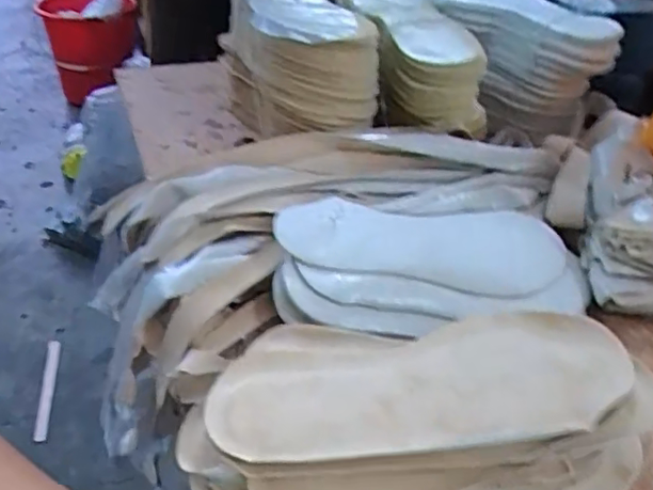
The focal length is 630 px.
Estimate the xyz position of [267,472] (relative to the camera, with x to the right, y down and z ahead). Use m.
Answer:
(-0.029, 0.112, 0.305)

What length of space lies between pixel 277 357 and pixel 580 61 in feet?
1.711

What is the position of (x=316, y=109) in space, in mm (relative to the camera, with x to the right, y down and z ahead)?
(-10, -131, 608)

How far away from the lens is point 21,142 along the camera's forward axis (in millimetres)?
2126

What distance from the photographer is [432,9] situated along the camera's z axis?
2.420 ft

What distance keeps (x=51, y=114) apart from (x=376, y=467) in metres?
2.316

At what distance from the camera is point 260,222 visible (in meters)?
0.502

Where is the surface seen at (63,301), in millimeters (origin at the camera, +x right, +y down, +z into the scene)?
(-631, 136, 1487)

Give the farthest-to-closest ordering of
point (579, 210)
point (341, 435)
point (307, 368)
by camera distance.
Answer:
point (579, 210) → point (307, 368) → point (341, 435)

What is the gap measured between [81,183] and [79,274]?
1.114 ft

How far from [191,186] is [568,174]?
338 mm

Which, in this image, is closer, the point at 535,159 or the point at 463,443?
the point at 463,443

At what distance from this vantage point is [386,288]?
456 millimetres

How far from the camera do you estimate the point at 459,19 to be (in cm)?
72.6

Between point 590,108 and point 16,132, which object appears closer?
point 590,108

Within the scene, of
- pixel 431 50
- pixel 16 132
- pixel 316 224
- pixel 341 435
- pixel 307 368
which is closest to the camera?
pixel 341 435

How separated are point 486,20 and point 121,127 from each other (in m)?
1.217

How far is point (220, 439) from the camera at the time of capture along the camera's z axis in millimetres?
318

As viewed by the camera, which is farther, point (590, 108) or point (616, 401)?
point (590, 108)

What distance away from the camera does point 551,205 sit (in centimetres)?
55.2

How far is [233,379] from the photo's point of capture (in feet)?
1.150

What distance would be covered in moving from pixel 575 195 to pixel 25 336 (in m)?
1.289

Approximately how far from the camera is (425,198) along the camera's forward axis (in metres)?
0.547
